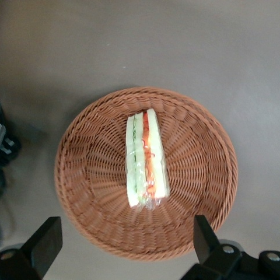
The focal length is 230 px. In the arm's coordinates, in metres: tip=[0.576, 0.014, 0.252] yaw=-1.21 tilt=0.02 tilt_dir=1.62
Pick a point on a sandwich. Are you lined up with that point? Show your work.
Sandwich: at (147, 159)
Where the gripper would land: (151, 165)
Error right in the picture ≈ -0.006 m
Error up in the picture ≈ 0.007 m
Picture right, in the arm's axes = (cos(yaw), sin(yaw)) = (cos(-1.21), sin(-1.21)) = (0.353, -0.936)
Picture up, in the arm's axes = (-sin(yaw), cos(yaw)) = (0.936, 0.353)
Move = error right × picture right + error up × picture up = -0.006 × (0.353, -0.936) + 0.007 × (0.936, 0.353) = (0.004, 0.008) m
Target = tip + move = (0.576, 0.014) + (0.004, 0.008) = (0.580, 0.022) m
Length of the move = √(0.004² + 0.008²) = 0.009 m
Lined up (within 0.02 m)? 0.009 < 0.02, so yes
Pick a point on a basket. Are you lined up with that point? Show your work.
Basket: at (88, 176)
Where the gripper would land: (151, 165)
Error right in the picture ≈ -0.118 m
Error up in the picture ≈ -0.044 m
Picture right, in the arm's axes = (cos(yaw), sin(yaw)) = (cos(-1.21), sin(-1.21)) = (0.353, -0.936)
Picture up, in the arm's axes = (-sin(yaw), cos(yaw)) = (0.936, 0.353)
Move = error right × picture right + error up × picture up = -0.118 × (0.353, -0.936) + (-0.044) × (0.936, 0.353) = (-0.083, 0.095) m
Target = tip + move = (0.576, 0.014) + (-0.083, 0.095) = (0.493, 0.109) m
Length of the move = √((-0.083)² + 0.095²) = 0.126 m
Lined up (within 0.02 m)? 0.126 ≥ 0.02, so no
